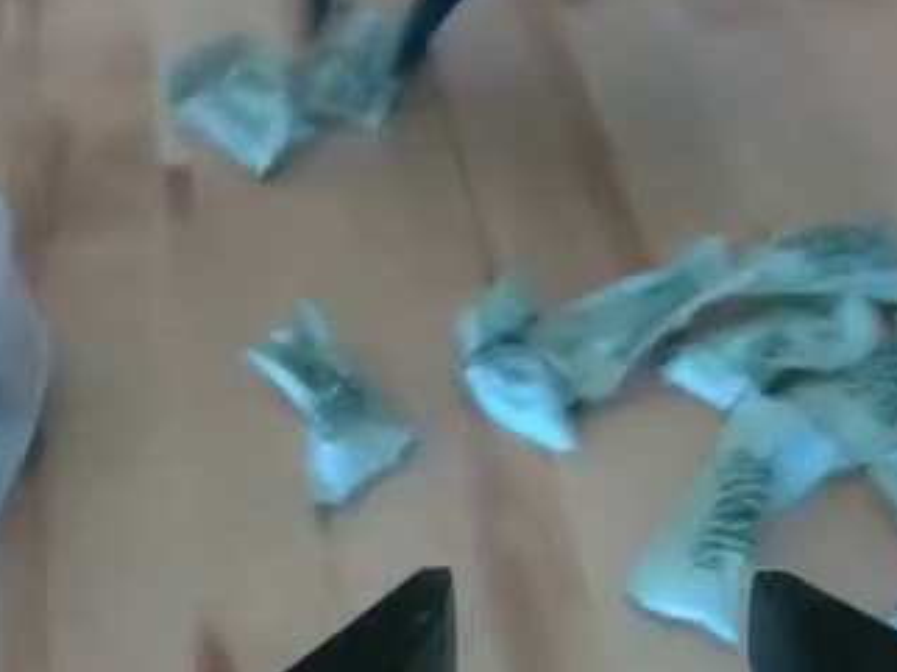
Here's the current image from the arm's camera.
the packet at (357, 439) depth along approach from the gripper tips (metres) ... 0.10
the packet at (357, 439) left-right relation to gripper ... left
